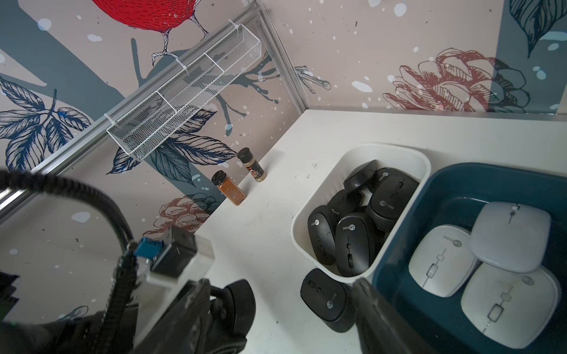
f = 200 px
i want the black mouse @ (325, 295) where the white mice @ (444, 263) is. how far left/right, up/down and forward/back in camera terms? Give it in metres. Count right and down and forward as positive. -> [+0.14, -0.06, -0.05]
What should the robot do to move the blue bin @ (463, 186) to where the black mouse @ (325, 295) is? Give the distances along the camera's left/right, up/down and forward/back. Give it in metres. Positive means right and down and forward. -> [-0.21, +0.16, +0.00]
